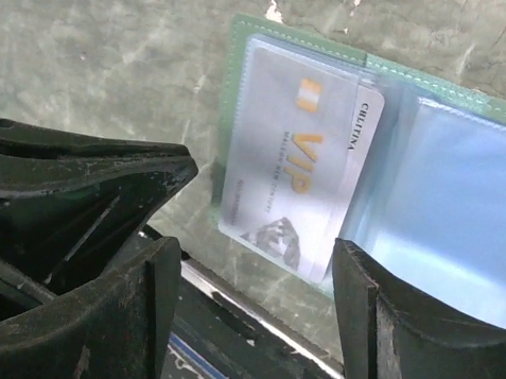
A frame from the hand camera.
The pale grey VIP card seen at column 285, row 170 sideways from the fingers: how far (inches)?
0.4 in right
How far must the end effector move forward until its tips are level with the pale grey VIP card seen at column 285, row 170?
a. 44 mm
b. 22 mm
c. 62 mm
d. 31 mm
a
